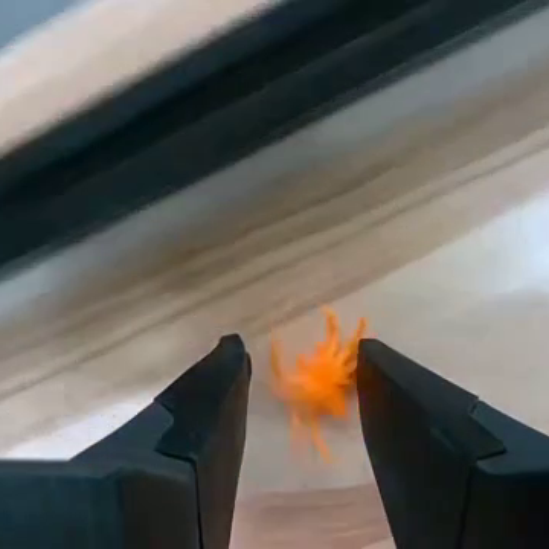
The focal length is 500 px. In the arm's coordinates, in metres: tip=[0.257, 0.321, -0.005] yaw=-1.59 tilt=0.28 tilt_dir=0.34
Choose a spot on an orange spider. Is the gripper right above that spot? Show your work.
Orange spider: at (314, 388)
Going straight down, the gripper lands at: (308, 364)
Gap right in the image ≈ 0.001 m
Gap up in the image ≈ -0.005 m
Image right, in the arm's axes = (cos(yaw), sin(yaw)) = (cos(-1.59), sin(-1.59)) = (-0.019, -1.000)
Image up, in the arm's axes = (-sin(yaw), cos(yaw)) = (1.000, -0.019)
Move = gap right × image right + gap up × image up = 0.001 × (-0.019, -1.000) + (-0.005) × (1.000, -0.019) = (-0.005, -0.001) m
Target = tip + move = (0.257, 0.321) + (-0.005, -0.001) = (0.252, 0.320) m
Distance to move = √((-0.005)² + (-0.001)²) = 0.005 m
Lined up (within 0.02 m)? 0.005 < 0.02, so yes
